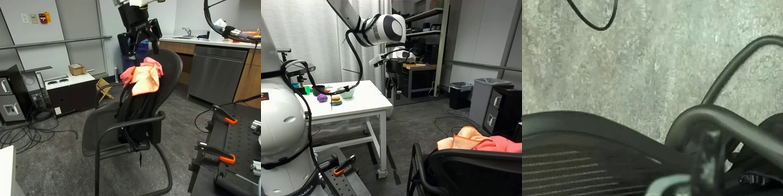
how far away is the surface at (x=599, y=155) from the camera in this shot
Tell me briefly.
Estimated at 17.8 inches.
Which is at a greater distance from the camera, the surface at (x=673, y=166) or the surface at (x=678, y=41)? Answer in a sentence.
It would be the surface at (x=678, y=41).
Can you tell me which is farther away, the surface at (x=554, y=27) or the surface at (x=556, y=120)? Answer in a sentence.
The surface at (x=554, y=27) is further away.
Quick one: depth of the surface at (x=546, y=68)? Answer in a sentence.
I'd estimate 60.7 inches.
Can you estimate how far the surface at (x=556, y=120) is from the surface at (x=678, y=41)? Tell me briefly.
About 37.5 inches.
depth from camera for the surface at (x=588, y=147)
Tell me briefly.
Maybe 16.9 inches.
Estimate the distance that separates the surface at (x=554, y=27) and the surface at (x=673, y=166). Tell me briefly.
Estimated: 41.7 inches.
